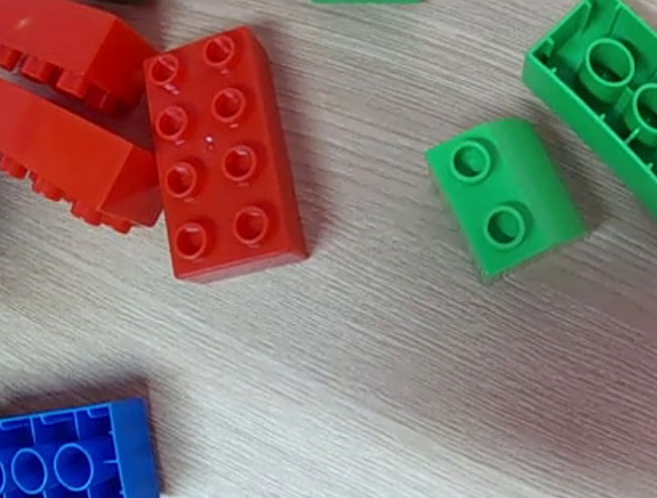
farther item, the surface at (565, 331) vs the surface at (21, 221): the surface at (21, 221)
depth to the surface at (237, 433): 0.179 metres
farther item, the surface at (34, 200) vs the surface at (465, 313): the surface at (34, 200)
